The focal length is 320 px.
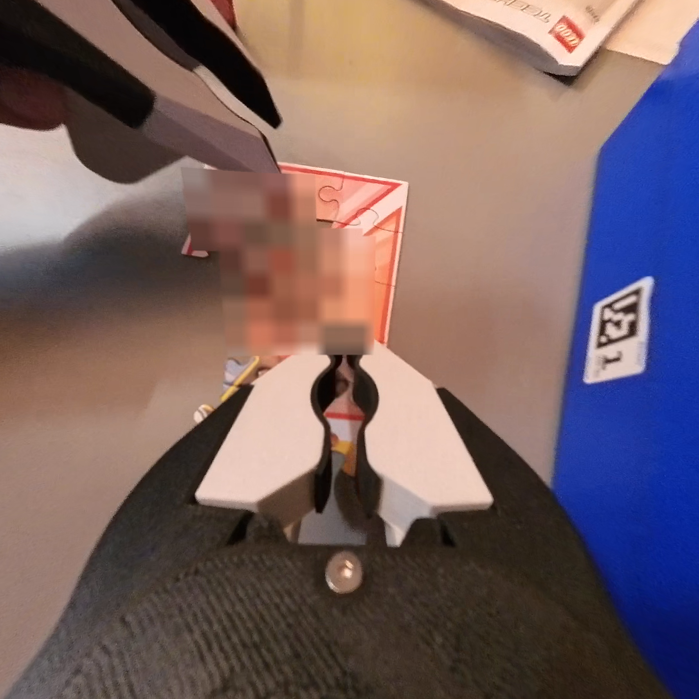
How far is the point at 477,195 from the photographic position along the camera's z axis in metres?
0.186

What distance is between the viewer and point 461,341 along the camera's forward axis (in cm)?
16.5

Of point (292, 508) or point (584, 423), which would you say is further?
point (584, 423)

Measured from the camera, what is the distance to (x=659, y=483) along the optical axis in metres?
0.094

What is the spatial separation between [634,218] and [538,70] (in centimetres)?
14.2

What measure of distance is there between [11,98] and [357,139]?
154 millimetres

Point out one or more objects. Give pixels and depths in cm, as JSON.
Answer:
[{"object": "puzzle", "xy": [389, 238], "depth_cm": 17.7}]

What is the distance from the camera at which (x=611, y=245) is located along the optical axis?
155mm

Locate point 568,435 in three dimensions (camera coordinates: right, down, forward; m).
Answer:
(0.100, 0.040, 0.145)

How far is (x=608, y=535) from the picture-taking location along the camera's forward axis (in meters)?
0.107

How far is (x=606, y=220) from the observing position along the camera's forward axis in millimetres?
164

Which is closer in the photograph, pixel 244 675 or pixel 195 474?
pixel 244 675

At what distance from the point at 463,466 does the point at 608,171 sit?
200 mm

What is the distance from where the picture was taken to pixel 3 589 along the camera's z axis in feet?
0.425

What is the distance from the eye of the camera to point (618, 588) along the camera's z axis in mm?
97

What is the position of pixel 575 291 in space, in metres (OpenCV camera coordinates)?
(0.123, -0.031, 0.174)

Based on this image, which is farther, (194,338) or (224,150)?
(194,338)

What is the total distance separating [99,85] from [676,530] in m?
0.198
